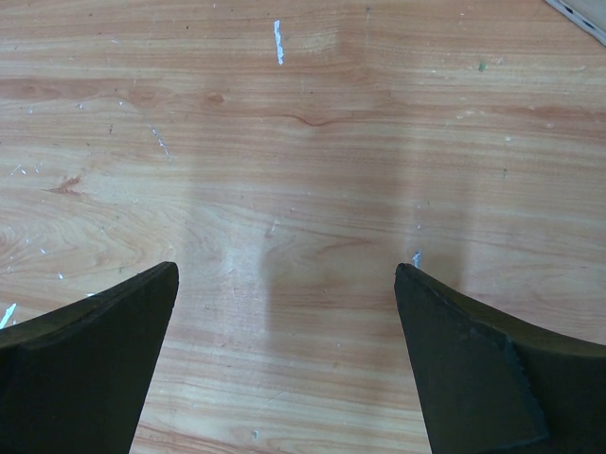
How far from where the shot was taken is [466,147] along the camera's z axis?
182mm

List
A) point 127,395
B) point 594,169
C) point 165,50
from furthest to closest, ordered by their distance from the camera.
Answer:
point 165,50
point 594,169
point 127,395

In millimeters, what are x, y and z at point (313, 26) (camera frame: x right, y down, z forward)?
(7, -109, 202)

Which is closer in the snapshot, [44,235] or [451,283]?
[451,283]

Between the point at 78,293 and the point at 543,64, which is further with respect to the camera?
the point at 78,293

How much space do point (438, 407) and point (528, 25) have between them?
0.182m

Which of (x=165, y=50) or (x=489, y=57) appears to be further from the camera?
(x=165, y=50)

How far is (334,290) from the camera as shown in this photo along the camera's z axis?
192 mm

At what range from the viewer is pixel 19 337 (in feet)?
0.247

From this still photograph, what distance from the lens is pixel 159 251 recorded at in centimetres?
21.5

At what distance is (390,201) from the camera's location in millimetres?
188

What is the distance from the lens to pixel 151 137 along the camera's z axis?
0.220 m

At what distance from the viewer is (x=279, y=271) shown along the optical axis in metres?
0.199

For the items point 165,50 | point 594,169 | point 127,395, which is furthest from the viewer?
point 165,50

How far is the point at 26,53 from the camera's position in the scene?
0.243 m

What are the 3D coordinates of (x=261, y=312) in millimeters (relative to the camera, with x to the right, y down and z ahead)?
(-21, 48, 200)

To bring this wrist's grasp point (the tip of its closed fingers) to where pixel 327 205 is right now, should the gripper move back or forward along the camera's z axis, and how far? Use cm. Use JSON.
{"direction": "forward", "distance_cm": 4.6}

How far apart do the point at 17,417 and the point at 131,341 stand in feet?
0.142

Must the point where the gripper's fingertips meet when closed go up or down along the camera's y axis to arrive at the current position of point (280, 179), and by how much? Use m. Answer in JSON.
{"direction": "up", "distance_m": 0.044}

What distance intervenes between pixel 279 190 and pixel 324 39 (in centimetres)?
8.6

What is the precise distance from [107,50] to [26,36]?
65 millimetres

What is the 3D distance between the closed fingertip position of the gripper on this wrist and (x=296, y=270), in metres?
0.048

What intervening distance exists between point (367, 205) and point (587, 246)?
0.102m

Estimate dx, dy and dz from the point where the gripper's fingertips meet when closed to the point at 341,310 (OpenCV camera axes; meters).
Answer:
(0.028, 0.025, 0.042)

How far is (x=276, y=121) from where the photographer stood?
20.4 cm

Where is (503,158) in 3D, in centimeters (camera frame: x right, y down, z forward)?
(9.9, -3.2, 17.8)

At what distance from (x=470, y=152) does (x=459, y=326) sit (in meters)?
0.118
